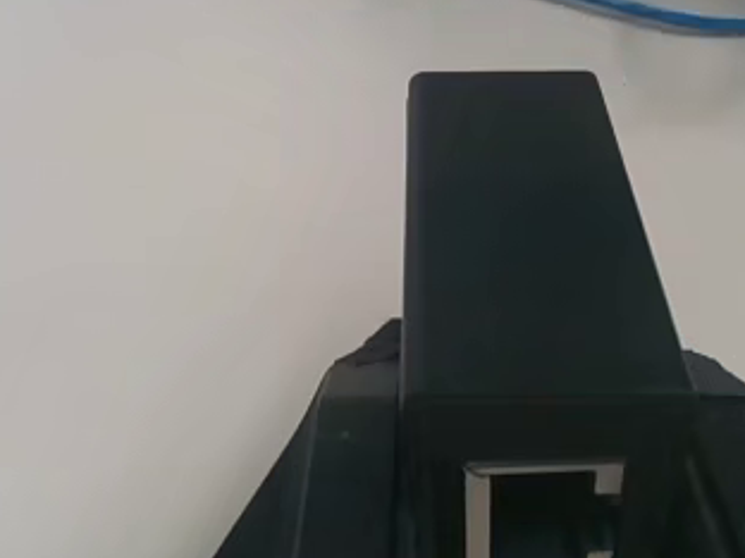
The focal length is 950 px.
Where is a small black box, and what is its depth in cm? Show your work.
Pixel: (540, 358)
Edge pixels: (402, 428), (684, 428)
Size in the image = 684 − 402 = 282 px
True size ≈ 2.0 cm
Distance from the camera = focal length × true size / size in the image = 950 × 2.0 / 282 = 6.7 cm
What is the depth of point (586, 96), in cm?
10.4
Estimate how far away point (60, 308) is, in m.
0.200
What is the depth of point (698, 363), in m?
0.085
